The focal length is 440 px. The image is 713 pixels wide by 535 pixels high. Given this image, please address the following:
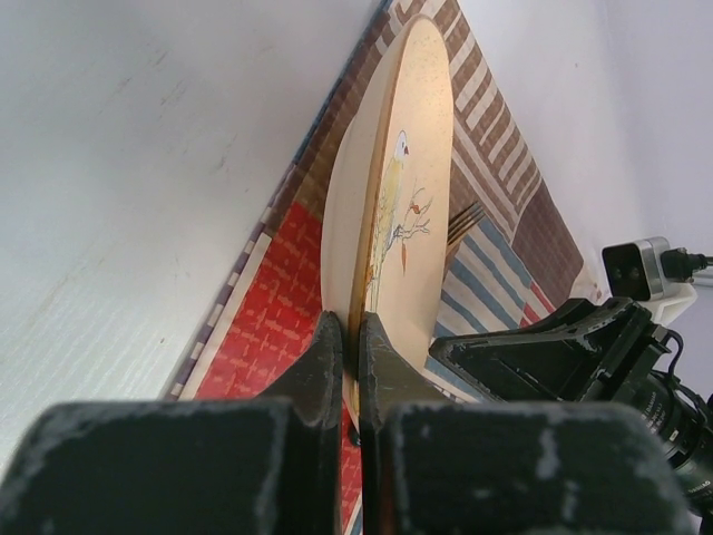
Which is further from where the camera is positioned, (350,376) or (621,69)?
(621,69)

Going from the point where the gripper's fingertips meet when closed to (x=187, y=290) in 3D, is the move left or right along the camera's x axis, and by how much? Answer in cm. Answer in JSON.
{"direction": "left", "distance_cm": 7.5}

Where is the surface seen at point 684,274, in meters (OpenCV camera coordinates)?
(0.210, 0.004, 0.278)

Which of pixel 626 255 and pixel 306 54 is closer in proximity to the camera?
pixel 306 54

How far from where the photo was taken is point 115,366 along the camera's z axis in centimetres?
17.6

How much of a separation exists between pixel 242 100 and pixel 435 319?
7.54 inches

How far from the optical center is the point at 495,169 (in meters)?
0.38

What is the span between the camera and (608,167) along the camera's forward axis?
0.60m

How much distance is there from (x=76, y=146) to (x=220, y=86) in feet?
0.22

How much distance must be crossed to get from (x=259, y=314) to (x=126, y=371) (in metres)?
0.07

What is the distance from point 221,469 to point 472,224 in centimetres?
34.5

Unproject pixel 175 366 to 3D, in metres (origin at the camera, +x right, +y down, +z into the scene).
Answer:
(-0.083, 0.044, 0.193)

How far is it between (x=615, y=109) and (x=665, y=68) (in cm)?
7.2

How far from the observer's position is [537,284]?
1.541ft

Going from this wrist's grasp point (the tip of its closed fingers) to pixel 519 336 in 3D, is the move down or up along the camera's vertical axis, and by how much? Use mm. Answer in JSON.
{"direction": "down", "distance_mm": 24}

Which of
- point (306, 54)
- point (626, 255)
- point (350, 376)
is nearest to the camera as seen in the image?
point (350, 376)

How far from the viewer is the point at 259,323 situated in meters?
0.22

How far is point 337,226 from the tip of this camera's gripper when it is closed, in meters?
0.03

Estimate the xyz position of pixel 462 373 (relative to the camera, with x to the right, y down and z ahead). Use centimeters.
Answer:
(6.4, 6.6, 26.9)

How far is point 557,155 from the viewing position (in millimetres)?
465

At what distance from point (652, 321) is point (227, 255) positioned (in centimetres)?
25.2

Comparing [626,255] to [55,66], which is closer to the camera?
[55,66]

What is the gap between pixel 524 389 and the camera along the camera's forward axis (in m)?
0.27

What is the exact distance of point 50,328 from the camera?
0.520ft

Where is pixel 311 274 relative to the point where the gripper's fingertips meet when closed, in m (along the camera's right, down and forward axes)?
(-0.025, -0.015, 0.092)

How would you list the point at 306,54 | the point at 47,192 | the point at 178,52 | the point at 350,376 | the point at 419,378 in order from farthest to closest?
the point at 306,54 → the point at 178,52 → the point at 47,192 → the point at 350,376 → the point at 419,378

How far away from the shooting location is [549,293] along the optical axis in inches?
19.65
